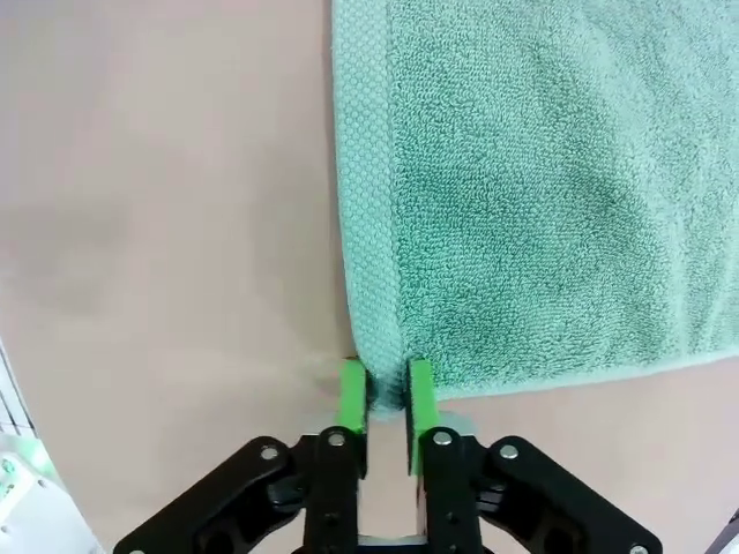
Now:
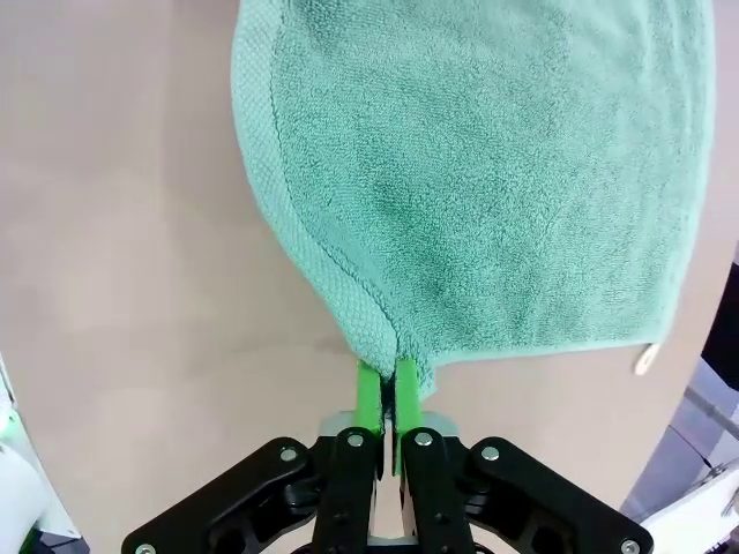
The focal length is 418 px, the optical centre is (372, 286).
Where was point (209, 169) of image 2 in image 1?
[320, 112]
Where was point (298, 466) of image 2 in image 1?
on the gripper
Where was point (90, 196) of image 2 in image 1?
[132, 163]
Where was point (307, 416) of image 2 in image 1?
hidden
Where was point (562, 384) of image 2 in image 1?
[721, 397]
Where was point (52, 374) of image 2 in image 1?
[88, 419]
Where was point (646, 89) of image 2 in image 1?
out of view
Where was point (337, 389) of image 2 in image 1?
[491, 428]
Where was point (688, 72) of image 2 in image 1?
out of view
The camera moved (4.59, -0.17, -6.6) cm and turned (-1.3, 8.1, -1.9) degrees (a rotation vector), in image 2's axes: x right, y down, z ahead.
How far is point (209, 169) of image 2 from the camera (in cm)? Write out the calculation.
Same point in image 1: (320, 112)
Lens distortion: too large to triangulate
Estimated depth ≈ 18.2 cm
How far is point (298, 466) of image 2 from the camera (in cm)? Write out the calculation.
Same point in image 1: it moves with the camera, so can't triangulate
Estimated depth ≈ 9.6 cm
